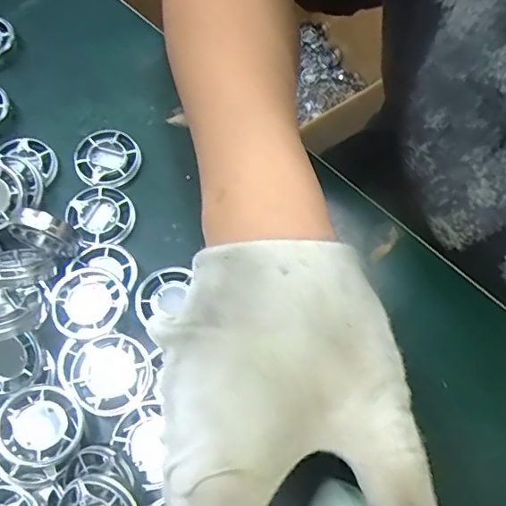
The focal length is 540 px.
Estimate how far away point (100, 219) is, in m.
0.310
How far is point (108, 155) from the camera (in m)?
0.326
